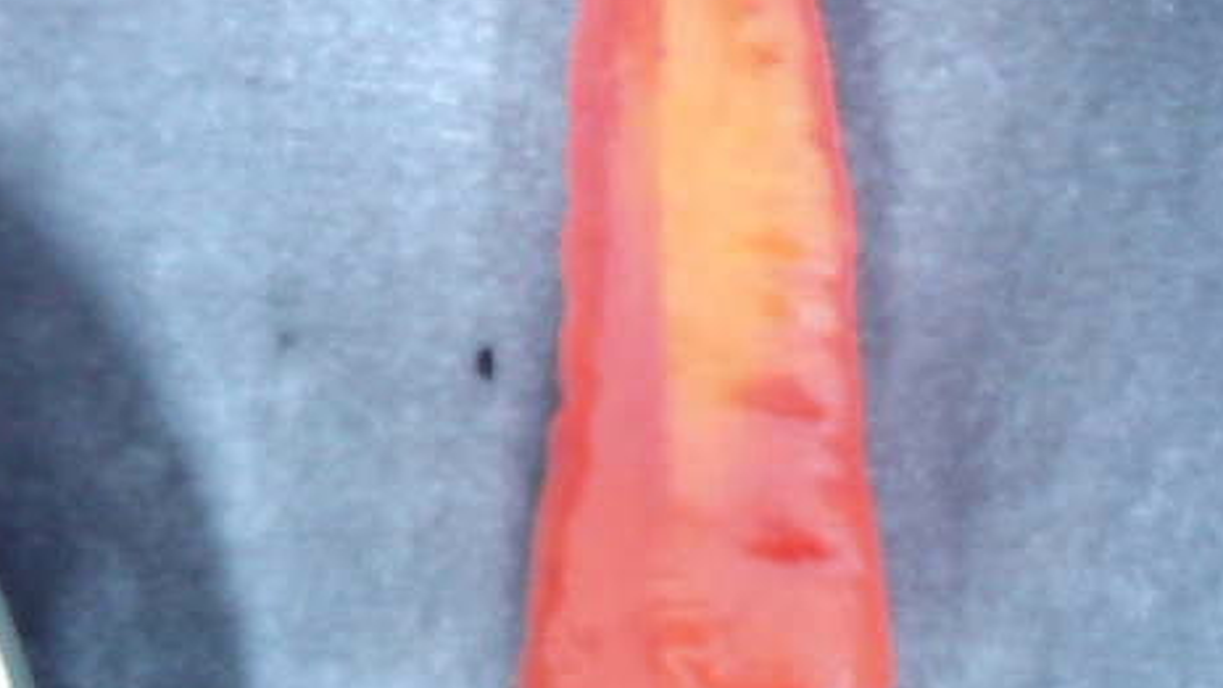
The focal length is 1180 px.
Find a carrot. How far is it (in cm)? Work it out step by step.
Location: (702, 560)
Edges: (541, 495), (871, 495)
Span in pixels = 871 - 541 = 330 px
Actual span ≈ 3.2 cm
Distance from the camera = focal length * actual span / span in pixels = 1180 * 3.2 / 330 = 11.4 cm
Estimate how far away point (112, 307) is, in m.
0.143
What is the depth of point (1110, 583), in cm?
13.9
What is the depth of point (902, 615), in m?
0.140
